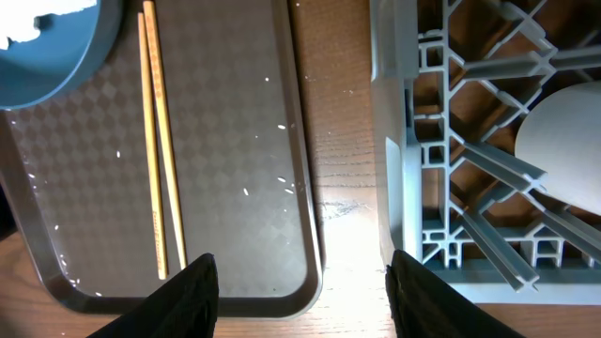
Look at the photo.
the light-blue bowl at (49, 64) fingertip range - 300 mm
depth to the white tissue at (15, 23) - 241 mm
the white tissue at (15, 23) lateral displacement from the jaws - Left 226 mm
Image-frame vertical shift to point the gripper at the white tissue at (15, 23) - Up
